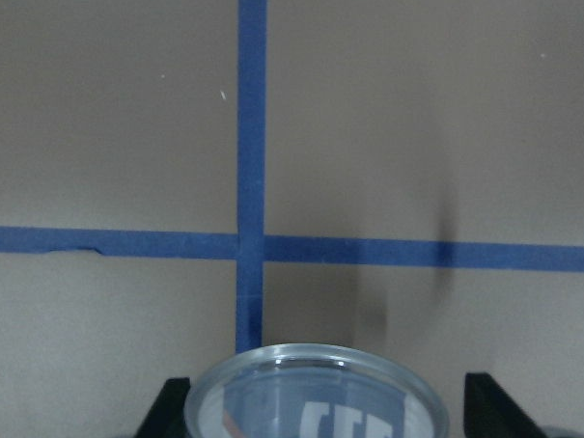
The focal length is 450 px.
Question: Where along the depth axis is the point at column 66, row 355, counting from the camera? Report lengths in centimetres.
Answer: 17.5 cm.

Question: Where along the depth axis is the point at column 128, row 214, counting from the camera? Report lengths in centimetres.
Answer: 17.0 cm.

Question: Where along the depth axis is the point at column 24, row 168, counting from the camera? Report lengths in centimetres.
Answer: 16.8 cm.

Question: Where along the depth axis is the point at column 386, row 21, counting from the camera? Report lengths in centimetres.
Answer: 16.4 cm.

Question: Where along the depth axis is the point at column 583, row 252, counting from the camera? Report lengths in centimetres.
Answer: 17.2 cm.

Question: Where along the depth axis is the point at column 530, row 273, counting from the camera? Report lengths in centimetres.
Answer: 17.2 cm.

